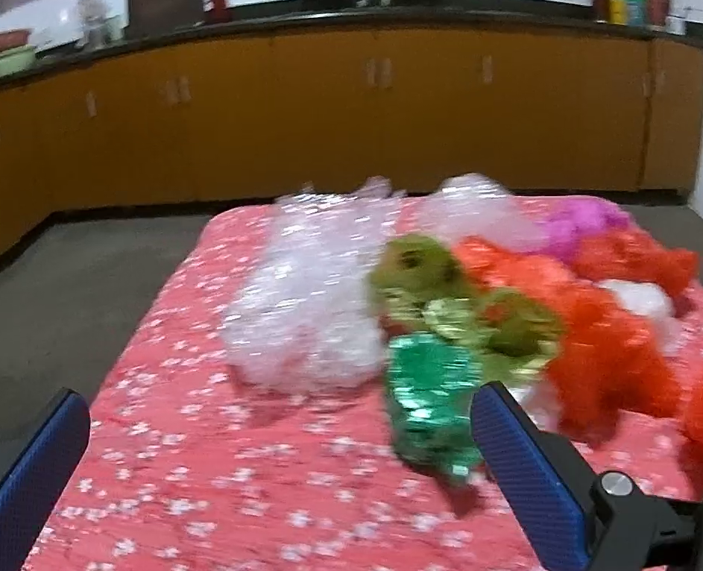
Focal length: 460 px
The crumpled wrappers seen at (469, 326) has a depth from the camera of 0.30 metres.
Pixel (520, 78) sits 1.53 metres from the camera.
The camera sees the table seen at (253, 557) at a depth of 0.20 metres.
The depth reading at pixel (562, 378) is 0.24 metres.
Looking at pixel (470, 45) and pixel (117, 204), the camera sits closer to pixel (470, 45).
